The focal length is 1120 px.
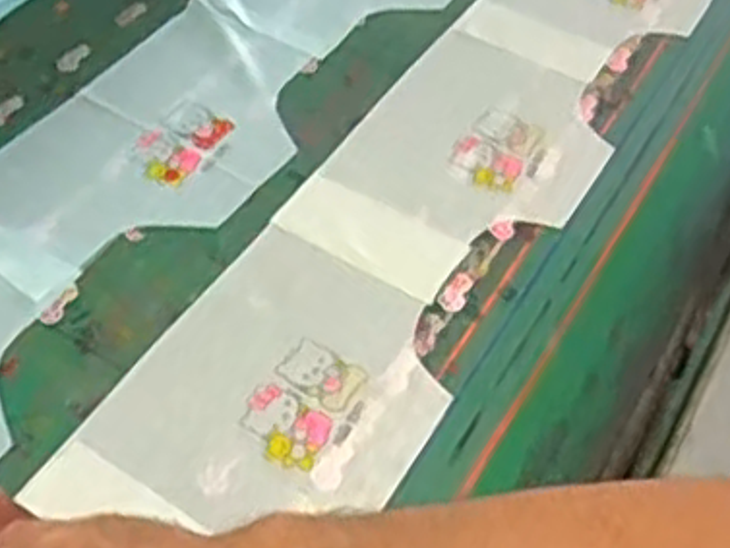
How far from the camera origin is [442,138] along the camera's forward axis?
0.840 meters

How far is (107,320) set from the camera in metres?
0.690

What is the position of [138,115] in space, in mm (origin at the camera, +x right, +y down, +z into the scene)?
(-169, -118, 819)

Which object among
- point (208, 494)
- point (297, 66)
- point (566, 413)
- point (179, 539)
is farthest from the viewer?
point (297, 66)

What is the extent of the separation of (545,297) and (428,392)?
115mm

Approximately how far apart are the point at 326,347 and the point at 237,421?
78mm

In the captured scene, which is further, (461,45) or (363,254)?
(461,45)

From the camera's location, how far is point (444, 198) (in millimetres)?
791

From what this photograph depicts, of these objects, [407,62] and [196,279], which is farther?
[407,62]

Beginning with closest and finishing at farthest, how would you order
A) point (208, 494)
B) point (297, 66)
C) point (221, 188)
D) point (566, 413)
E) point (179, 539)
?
1. point (179, 539)
2. point (208, 494)
3. point (566, 413)
4. point (221, 188)
5. point (297, 66)

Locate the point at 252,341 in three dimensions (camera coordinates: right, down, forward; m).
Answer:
(-0.070, 0.042, 0.695)

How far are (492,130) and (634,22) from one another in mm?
216

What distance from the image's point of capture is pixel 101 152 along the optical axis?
2.570 ft

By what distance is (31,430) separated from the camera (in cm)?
63.1

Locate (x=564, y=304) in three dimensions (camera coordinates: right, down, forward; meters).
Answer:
(0.129, 0.019, 0.740)

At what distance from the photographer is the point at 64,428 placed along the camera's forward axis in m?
0.631

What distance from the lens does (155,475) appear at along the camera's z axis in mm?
627

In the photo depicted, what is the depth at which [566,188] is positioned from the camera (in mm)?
816

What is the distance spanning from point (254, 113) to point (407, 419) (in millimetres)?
285

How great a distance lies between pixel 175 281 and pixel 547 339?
23.8 centimetres

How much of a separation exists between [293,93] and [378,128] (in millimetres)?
75

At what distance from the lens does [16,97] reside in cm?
81.7

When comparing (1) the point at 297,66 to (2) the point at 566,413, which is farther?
(1) the point at 297,66
